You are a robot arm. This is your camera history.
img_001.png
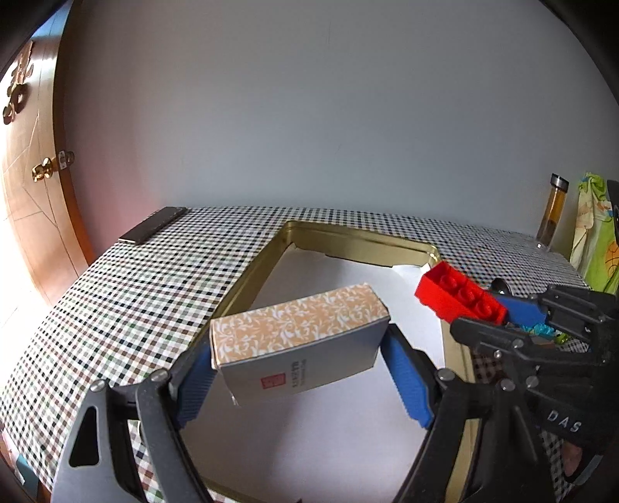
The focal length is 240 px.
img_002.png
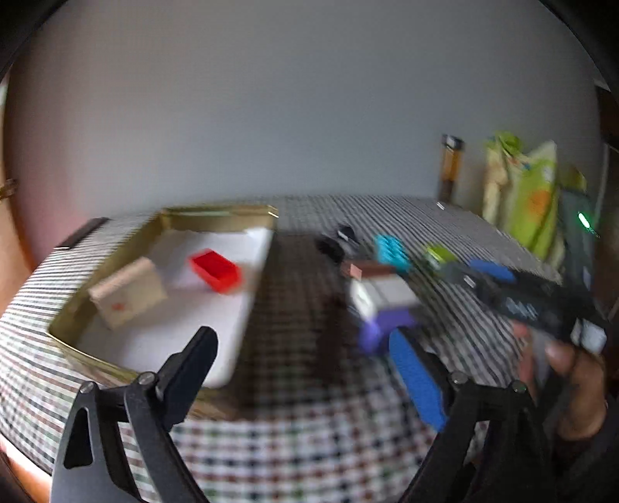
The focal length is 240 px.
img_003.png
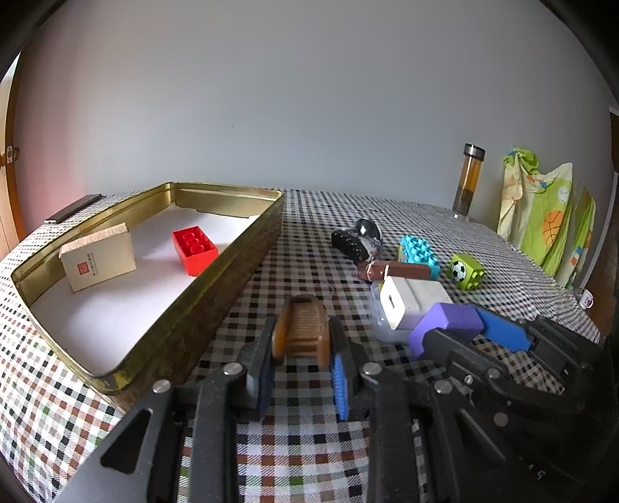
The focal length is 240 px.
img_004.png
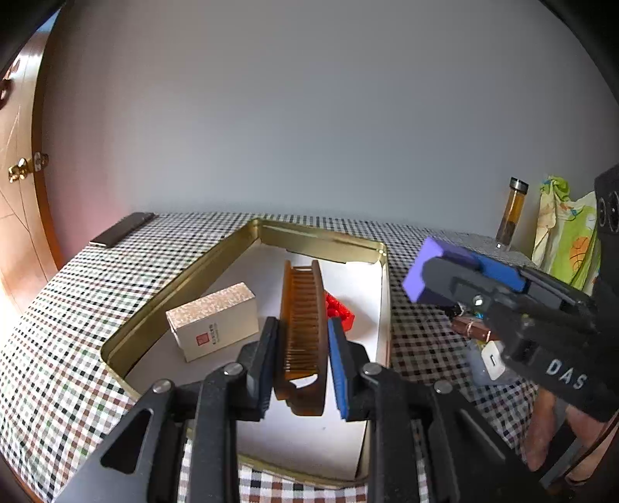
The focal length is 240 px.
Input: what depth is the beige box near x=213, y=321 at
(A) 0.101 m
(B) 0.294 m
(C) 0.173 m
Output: C
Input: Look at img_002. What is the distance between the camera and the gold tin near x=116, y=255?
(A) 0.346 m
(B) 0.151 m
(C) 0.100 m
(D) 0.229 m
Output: D
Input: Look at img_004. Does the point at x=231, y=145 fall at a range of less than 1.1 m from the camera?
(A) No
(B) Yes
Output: B
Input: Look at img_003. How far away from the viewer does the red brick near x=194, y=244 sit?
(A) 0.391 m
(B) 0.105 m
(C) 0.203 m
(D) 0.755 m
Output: C
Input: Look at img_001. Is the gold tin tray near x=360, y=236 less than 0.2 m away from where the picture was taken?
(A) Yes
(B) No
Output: B
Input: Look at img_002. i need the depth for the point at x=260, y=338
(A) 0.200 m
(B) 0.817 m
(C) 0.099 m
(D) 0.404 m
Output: A
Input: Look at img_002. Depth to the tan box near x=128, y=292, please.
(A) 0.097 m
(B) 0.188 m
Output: B
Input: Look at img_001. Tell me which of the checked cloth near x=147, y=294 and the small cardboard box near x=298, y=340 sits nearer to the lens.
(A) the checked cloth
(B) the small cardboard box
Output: B
